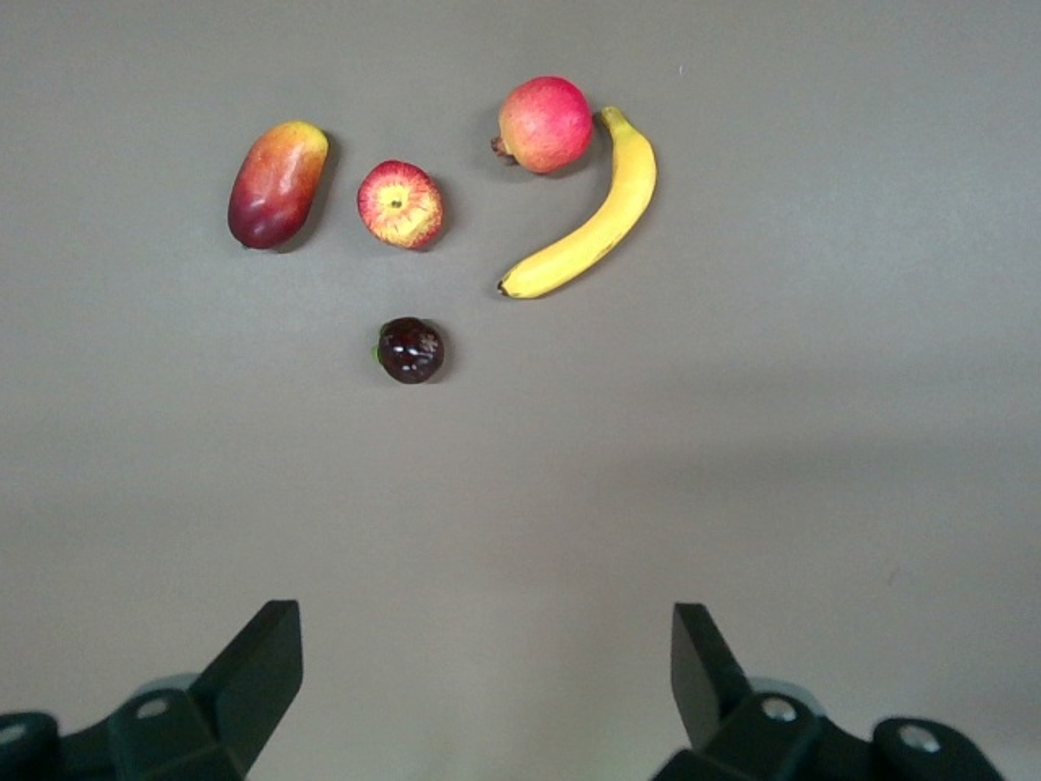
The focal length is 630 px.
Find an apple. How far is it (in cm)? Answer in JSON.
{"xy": [399, 199], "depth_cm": 53.2}
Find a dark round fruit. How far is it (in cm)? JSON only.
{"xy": [410, 350], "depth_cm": 55.9}
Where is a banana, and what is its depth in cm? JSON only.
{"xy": [547, 269], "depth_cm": 55.9}
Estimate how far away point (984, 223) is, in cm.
57.3
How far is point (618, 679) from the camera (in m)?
0.648
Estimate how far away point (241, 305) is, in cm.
60.9
